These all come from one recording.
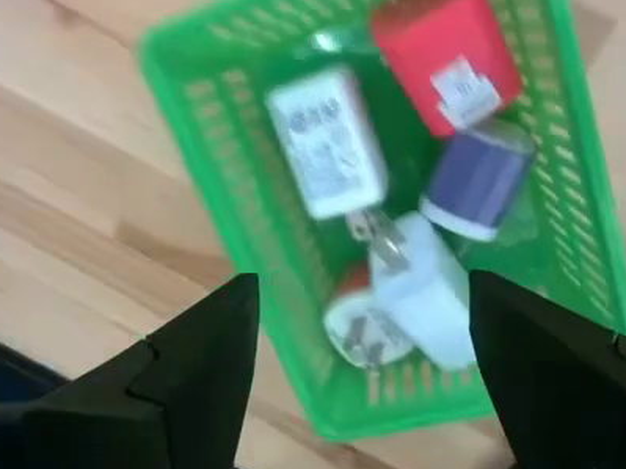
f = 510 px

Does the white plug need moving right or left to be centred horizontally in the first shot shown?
left
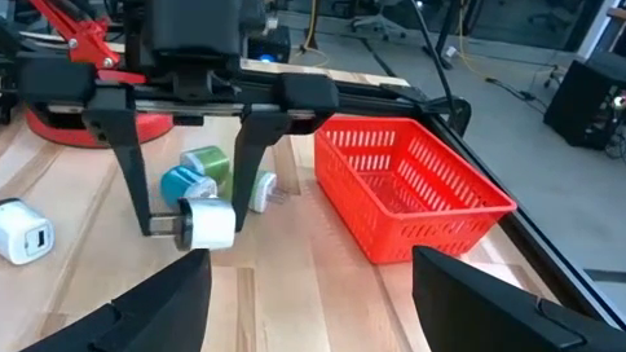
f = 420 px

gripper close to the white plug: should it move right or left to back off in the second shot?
right
